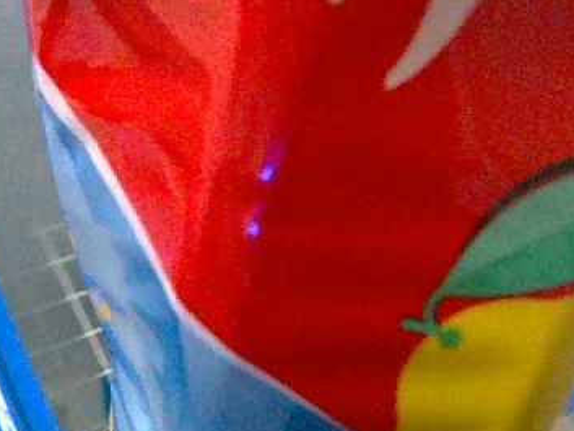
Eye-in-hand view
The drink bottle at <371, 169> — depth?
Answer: 5.7 centimeters
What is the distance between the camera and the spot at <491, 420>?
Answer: 6.4 centimeters
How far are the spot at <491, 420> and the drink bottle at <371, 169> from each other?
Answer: 2.8 centimeters
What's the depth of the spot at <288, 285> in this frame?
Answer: 5.7 centimeters
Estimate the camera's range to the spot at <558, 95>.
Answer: 5.8 centimeters
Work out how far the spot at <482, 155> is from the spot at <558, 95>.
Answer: 0.8 centimeters
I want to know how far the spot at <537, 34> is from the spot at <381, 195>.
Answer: 1.9 centimeters
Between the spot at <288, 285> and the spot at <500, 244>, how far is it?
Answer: 2.0 centimeters
